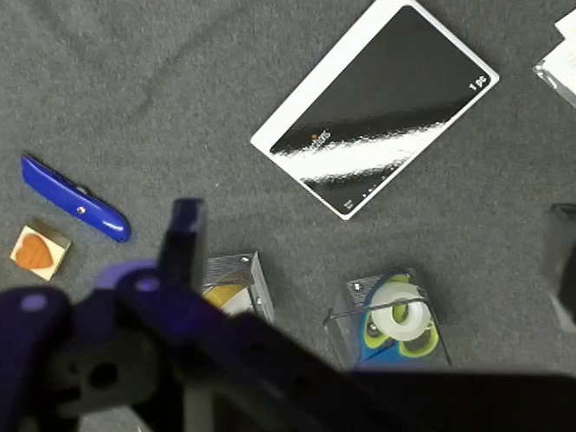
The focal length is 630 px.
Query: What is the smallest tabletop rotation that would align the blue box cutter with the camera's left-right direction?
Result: 31 degrees
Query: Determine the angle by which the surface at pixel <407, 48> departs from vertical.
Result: 89 degrees
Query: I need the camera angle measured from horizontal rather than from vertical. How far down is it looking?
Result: 60 degrees
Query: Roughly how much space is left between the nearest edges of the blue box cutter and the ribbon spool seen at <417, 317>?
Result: 26.6 cm
